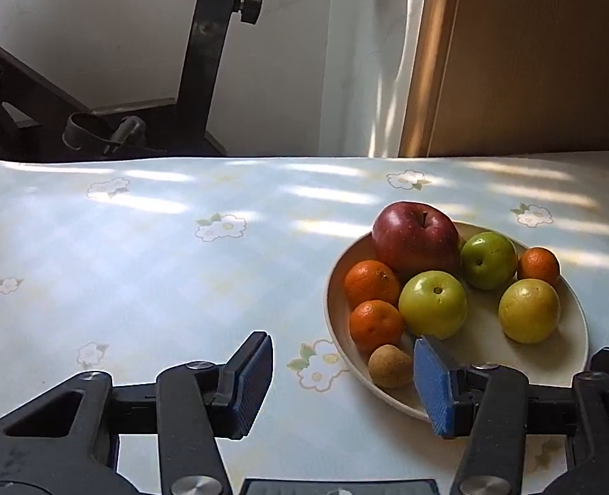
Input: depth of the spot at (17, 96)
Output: Its depth is about 73.6 centimetres.
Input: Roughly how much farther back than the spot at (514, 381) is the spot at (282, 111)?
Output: 107.3 centimetres farther.
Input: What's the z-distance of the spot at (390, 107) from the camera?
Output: Close to 70.4 centimetres.
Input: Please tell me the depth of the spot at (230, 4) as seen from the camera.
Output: About 71.5 centimetres from the camera.
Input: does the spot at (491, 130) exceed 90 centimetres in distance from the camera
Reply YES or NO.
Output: NO
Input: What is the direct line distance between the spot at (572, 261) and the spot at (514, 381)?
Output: Around 38.1 centimetres, point to point.
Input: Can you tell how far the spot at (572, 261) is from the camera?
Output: 41.3 centimetres.
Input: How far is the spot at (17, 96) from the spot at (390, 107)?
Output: Approximately 64.7 centimetres.
